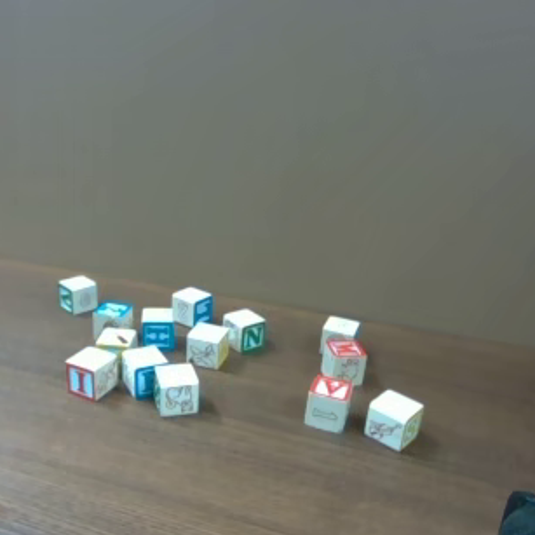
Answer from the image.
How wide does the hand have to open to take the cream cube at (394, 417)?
39 mm

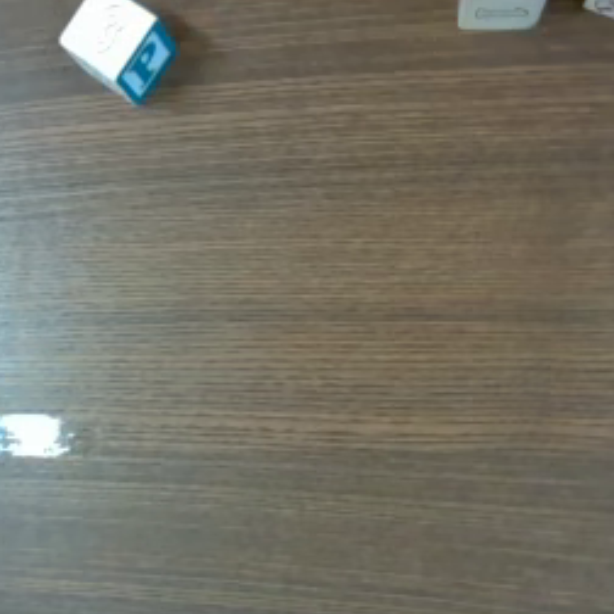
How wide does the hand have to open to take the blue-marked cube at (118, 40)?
42 mm

